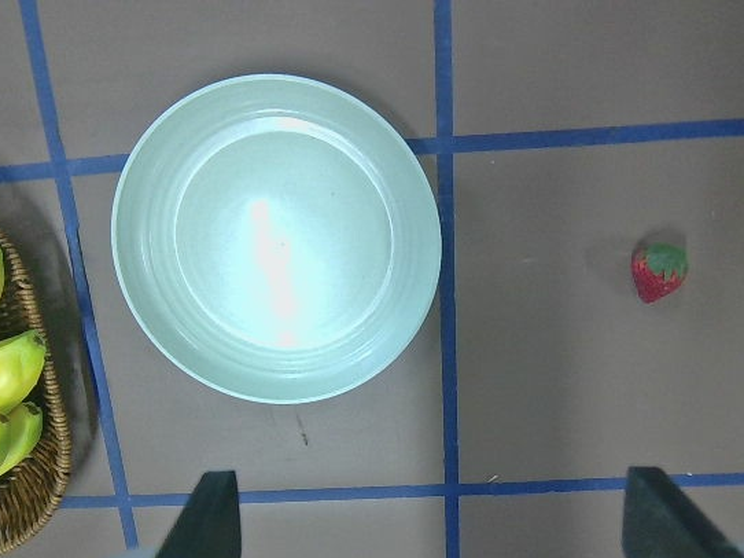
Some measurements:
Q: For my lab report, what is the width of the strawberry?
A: 3.0 cm
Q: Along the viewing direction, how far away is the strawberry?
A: 38.0 cm
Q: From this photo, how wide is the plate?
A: 19.4 cm
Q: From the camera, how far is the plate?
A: 39.4 cm
